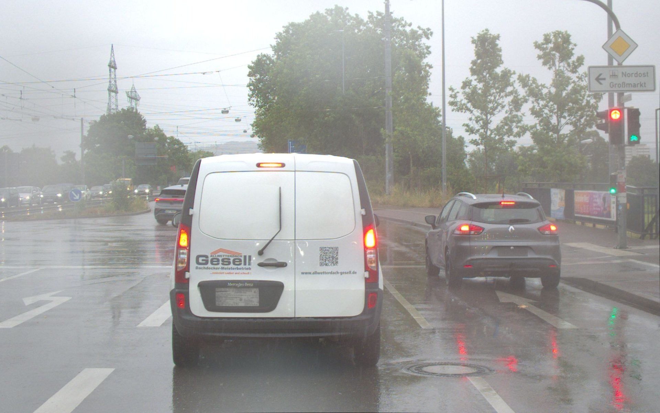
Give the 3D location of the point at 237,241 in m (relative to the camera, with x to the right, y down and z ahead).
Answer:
(-0.72, 0.31, 9.40)

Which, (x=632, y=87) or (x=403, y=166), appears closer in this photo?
(x=632, y=87)

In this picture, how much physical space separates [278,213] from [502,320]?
8.73m

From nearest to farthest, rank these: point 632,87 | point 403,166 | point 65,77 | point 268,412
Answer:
point 268,412 < point 632,87 < point 65,77 < point 403,166

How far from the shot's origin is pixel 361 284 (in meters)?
9.45

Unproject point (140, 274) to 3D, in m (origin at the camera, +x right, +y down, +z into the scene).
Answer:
(-1.48, 0.56, 9.29)

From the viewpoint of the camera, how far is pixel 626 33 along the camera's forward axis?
26.7m

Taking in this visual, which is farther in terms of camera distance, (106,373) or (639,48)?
(639,48)

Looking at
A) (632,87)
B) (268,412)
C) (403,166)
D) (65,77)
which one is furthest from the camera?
(403,166)

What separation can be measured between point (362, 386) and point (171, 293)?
1.66 metres

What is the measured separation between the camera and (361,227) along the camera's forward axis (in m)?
9.44

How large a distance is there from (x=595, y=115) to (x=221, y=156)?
35.1m

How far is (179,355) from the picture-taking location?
31.1 ft

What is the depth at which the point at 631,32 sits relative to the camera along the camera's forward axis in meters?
26.7

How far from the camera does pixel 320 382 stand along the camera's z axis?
30.9ft

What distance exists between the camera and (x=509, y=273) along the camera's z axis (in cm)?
1780

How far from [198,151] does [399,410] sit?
259 centimetres

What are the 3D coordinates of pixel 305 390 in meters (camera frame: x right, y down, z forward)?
(-0.17, 1.45, 9.20)

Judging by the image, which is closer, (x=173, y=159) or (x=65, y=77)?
(x=173, y=159)

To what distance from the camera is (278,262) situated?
9391mm

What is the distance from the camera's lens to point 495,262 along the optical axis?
17430 millimetres

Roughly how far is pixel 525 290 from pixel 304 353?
28.3 ft

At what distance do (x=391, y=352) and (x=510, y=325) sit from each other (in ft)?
27.3
